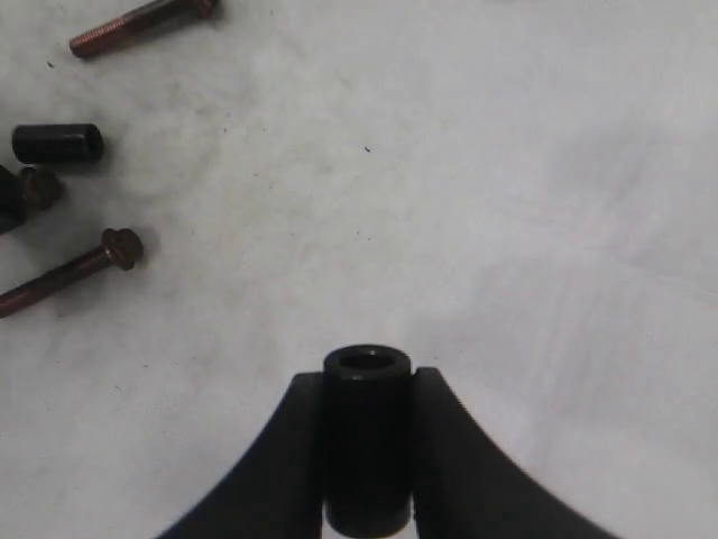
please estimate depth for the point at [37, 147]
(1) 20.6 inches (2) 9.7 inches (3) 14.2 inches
(2)
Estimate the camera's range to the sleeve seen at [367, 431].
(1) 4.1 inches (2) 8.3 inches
(1)
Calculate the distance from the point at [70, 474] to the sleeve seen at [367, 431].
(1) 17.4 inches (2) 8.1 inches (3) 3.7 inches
(2)
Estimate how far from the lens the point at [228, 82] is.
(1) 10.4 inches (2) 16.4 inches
(1)
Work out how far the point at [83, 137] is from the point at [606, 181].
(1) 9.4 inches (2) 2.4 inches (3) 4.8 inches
(1)
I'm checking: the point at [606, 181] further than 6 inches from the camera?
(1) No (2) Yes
(2)
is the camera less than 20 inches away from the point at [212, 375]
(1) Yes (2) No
(1)
